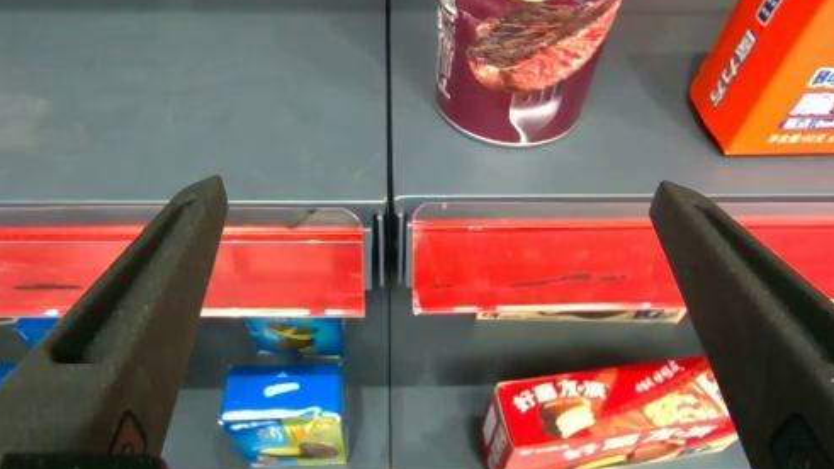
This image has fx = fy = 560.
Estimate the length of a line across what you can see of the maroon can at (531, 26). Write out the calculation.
Physical span ≈ 6.3 cm
Endpoints: (439, 25), (611, 27)
Span in the image = √((611 − 439)² + (27 − 25)²) = 172 px
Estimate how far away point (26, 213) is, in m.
0.22
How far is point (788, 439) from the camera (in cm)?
8.0
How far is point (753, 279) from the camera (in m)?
0.09
